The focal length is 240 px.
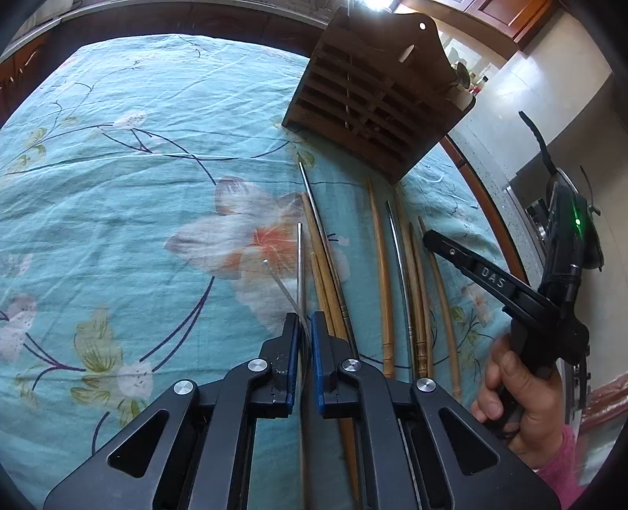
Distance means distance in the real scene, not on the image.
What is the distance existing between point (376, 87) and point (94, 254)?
244mm

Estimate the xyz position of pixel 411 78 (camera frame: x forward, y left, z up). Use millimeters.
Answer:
(149, -94, 153)

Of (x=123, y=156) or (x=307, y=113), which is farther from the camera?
(x=307, y=113)

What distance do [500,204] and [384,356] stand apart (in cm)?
45.5

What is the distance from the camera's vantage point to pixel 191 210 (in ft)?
0.448

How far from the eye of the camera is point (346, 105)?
190 mm

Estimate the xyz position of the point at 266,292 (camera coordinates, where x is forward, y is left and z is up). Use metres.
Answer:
(0.134, 0.020, -0.020)

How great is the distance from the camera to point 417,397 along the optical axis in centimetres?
6.1

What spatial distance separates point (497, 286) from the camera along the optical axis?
0.118m

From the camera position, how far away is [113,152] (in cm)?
12.7

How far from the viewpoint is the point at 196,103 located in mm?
184

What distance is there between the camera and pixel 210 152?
164mm

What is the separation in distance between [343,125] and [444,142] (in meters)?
0.448

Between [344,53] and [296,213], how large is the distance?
0.147 m

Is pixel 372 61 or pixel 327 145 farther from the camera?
pixel 327 145

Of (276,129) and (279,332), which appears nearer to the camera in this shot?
(279,332)

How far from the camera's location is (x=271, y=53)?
0.320 meters

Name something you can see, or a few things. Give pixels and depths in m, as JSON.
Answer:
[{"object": "metal chopstick", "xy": [320, 222], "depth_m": 0.172}, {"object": "wooden utensil holder", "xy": [373, 102], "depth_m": 0.180}, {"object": "fork", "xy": [283, 288], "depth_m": 0.140}, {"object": "teal floral tablecloth", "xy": [137, 204], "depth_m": 0.122}]
